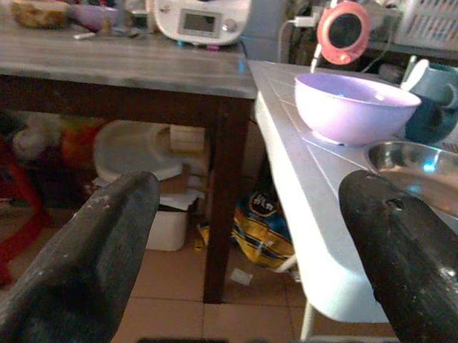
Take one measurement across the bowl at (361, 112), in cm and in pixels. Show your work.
Actual size ≈ 11.9 cm
Opposite edges: (296, 101), (406, 121)
Size in the image = √((406 - 296)² + (121 - 101)²) = 112 px
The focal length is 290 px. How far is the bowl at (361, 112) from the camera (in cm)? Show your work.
Depth = focal length · actual size / size in the image = 290 · 11.9 / 112 = 30.8 cm
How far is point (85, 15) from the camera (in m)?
0.860
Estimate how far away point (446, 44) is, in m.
0.763
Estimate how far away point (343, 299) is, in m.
0.180
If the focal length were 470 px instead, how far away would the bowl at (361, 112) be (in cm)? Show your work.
Depth = focal length · actual size / size in the image = 470 · 11.9 / 112 = 49.9 cm
